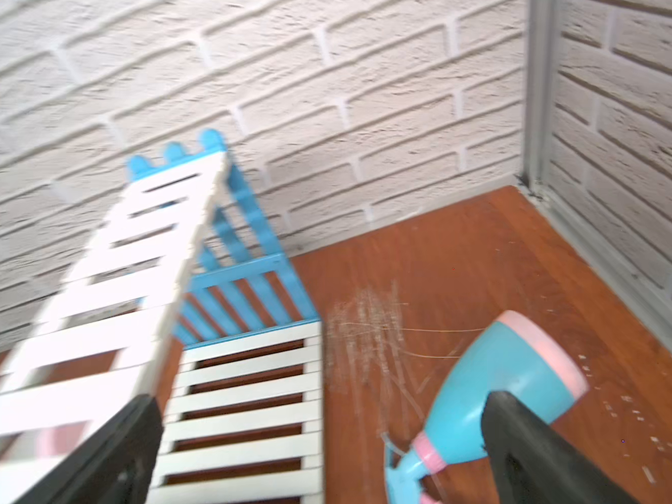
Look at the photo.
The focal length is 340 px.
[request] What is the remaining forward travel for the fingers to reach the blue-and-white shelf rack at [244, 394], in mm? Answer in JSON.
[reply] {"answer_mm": 237}
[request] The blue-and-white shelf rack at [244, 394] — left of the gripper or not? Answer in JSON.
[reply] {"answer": true}
